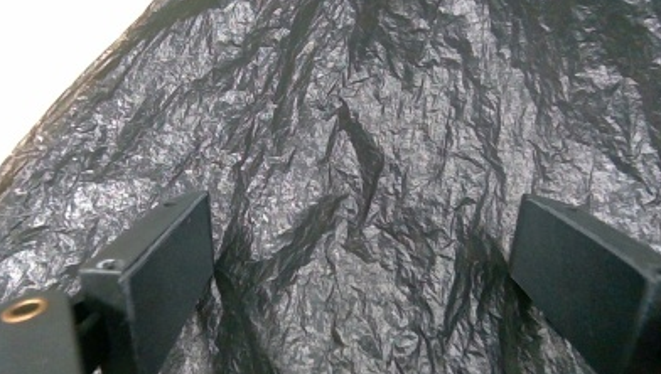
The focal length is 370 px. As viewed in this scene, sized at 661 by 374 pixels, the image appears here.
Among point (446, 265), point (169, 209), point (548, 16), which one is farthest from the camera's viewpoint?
point (548, 16)

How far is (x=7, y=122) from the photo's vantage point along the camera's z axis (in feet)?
0.395

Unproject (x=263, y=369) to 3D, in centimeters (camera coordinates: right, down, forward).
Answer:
(-1.7, 4.7, 9.4)

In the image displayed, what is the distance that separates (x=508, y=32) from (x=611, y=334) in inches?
4.53

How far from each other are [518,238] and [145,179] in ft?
0.317

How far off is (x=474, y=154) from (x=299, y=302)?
2.64 inches

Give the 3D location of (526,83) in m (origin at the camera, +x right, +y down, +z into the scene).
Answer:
(0.065, -0.035, 0.122)

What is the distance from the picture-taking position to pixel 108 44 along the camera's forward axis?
13.3 cm

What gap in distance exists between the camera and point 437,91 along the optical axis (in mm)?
119

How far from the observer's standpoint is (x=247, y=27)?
5.42 inches

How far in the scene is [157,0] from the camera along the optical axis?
0.145 meters

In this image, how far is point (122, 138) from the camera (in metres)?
0.107

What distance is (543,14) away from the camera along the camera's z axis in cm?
14.8

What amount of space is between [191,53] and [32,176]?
2.49 inches

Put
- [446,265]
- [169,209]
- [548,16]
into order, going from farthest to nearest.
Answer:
[548,16], [446,265], [169,209]

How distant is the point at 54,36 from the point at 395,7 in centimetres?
13.4

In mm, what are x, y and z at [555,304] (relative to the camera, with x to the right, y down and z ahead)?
(47, 24, 76)

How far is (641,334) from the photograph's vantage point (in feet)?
0.197

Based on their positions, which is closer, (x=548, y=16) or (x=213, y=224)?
(x=213, y=224)

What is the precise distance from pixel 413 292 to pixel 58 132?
0.370ft

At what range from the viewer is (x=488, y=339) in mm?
98

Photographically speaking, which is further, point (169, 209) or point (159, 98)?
point (159, 98)
